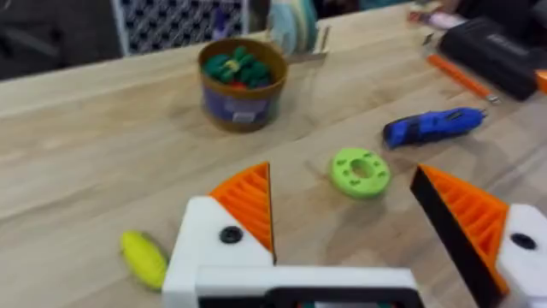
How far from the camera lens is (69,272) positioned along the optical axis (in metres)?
0.35

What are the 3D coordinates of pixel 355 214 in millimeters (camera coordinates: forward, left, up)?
(448, -121, -82)

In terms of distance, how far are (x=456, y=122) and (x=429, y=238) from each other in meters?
0.23

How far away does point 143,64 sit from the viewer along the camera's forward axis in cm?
59.3

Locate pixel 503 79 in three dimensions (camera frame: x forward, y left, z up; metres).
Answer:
(0.688, -0.515, 0.170)

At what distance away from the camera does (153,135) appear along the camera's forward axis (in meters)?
0.49

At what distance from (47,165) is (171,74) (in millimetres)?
260

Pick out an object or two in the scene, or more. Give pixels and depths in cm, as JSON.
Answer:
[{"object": "small yellow oval toy vegetable", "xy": [144, 258], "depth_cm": 34.5}]

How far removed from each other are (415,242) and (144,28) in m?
1.57

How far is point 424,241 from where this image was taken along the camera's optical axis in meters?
0.44

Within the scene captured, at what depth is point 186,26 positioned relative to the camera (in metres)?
1.58

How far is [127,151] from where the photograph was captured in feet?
1.52

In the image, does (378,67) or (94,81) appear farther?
(378,67)

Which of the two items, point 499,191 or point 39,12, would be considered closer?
point 499,191

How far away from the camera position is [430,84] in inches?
26.83

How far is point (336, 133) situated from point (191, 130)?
24.7 centimetres

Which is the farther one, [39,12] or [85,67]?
[39,12]

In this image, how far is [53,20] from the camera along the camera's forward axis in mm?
2260
